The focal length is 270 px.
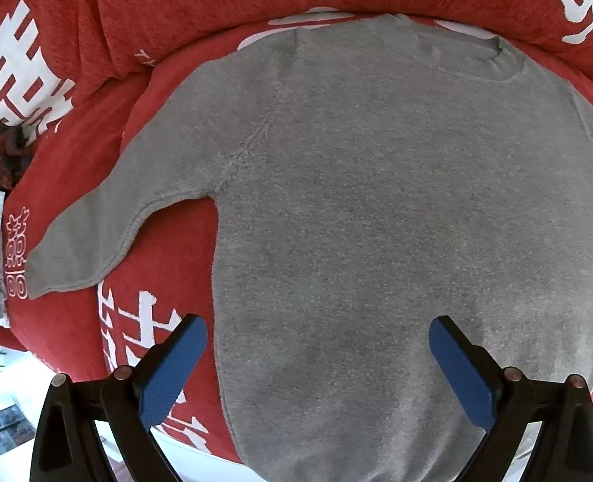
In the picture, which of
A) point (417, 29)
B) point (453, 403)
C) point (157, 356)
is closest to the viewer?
point (157, 356)

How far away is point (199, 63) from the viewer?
243 mm

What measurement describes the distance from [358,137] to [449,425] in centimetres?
21.8

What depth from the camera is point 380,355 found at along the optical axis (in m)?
0.140

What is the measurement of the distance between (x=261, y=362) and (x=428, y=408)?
0.117 metres

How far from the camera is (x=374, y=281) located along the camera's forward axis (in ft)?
0.477

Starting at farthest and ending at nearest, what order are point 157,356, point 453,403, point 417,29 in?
point 417,29, point 453,403, point 157,356

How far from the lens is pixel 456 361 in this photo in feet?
0.254

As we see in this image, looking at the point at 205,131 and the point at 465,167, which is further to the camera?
the point at 205,131

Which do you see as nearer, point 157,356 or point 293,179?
point 157,356

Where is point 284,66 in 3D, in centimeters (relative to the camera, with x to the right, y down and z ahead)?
(-1.3, -15.1, 19.6)

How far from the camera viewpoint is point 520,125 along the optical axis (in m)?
0.153

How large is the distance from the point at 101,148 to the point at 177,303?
0.259 m

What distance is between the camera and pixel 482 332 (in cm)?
12.5

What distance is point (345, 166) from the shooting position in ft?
0.550

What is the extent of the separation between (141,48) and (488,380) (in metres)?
0.437

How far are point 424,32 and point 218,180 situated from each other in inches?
9.66

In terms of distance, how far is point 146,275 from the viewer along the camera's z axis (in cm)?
21.5

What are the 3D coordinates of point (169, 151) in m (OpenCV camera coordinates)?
(-0.114, -0.079, 0.210)

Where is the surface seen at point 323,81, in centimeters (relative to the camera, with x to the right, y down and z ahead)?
(2.0, -12.7, 18.6)

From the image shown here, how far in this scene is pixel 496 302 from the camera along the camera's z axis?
125mm

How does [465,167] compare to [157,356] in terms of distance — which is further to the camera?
[465,167]

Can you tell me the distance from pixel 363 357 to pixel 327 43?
25.5 centimetres
